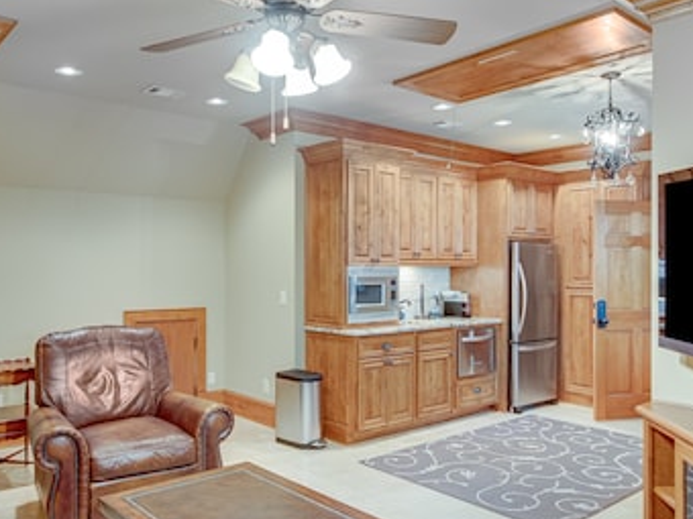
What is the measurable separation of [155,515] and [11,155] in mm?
3759

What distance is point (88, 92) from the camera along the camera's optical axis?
15.0 feet

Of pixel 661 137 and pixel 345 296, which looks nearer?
pixel 661 137

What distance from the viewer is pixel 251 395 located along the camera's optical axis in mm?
5921

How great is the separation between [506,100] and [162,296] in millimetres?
3553

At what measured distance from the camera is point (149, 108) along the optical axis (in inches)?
198

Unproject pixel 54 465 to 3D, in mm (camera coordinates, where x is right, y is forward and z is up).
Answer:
(-1436, 2967, -1009)

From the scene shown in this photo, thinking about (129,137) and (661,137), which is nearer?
(661,137)

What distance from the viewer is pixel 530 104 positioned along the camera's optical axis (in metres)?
5.03

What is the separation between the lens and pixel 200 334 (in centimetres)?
615

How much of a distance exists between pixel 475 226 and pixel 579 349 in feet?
5.56

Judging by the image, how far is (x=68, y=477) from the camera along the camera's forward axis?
9.93 feet

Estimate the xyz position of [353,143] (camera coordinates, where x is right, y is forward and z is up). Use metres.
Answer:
(0.05, 5.24, 0.97)

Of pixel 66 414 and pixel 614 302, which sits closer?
pixel 66 414

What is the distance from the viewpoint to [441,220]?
6.19 m

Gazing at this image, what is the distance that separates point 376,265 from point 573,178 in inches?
107

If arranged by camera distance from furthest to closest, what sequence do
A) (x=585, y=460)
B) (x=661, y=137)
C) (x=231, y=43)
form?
(x=585, y=460), (x=231, y=43), (x=661, y=137)

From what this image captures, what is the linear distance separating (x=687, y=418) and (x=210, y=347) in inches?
178

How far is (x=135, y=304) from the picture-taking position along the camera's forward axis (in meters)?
5.78

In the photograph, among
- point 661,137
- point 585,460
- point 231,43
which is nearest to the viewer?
point 661,137

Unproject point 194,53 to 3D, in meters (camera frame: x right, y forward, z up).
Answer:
(-0.93, 3.76, 1.25)

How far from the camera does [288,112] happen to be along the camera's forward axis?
5194mm

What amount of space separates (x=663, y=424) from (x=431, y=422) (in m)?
3.17
